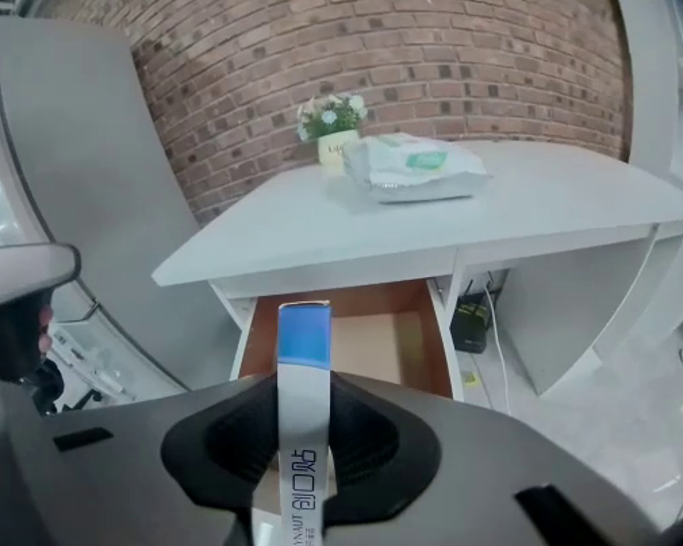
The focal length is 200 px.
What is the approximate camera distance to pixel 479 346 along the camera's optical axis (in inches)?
29.31

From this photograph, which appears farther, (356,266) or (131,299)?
(131,299)

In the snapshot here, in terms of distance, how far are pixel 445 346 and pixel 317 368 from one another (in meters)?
0.19

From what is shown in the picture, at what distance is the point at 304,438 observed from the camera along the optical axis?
0.09 m

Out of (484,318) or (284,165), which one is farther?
(484,318)

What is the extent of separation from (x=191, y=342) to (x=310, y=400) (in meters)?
0.69

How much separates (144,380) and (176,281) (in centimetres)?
50.6

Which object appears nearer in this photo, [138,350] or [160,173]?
[138,350]

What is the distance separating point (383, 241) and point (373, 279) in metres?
0.09

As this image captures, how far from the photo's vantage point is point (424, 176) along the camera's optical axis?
149 mm

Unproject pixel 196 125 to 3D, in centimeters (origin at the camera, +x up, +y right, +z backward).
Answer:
(52.5, -49.0, -50.8)

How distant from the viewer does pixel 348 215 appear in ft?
0.63

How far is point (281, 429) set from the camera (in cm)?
9.0

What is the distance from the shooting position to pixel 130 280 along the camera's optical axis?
1.218 ft

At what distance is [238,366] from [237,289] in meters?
0.11

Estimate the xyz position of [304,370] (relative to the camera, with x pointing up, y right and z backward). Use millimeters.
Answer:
(-49, -17, -96)

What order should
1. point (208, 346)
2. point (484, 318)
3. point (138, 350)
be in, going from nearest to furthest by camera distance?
point (138, 350) → point (208, 346) → point (484, 318)

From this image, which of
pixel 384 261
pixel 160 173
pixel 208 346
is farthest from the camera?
pixel 208 346

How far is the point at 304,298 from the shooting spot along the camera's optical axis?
0.34 m

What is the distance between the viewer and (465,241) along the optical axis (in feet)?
0.43

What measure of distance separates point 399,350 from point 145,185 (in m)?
0.80

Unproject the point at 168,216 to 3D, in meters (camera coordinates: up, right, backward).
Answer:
(0.189, -0.570, -0.523)

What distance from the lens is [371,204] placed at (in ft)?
0.67
